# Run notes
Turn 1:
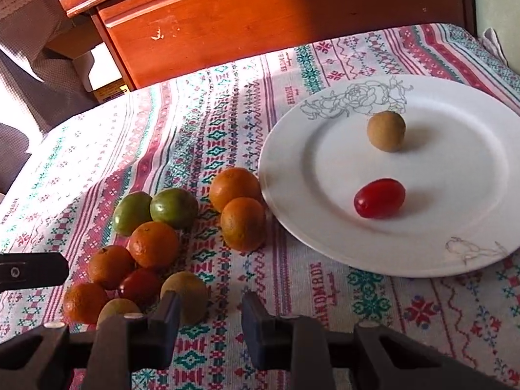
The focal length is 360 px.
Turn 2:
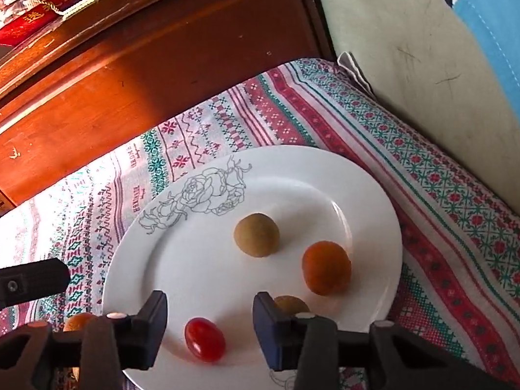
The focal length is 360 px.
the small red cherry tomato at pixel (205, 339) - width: 0.028 meters.
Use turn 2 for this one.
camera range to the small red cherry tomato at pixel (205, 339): 0.191 meters.
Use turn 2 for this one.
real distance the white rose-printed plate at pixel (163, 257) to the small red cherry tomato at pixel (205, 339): 0.092 meters.
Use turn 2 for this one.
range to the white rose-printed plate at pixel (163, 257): 0.270 meters.
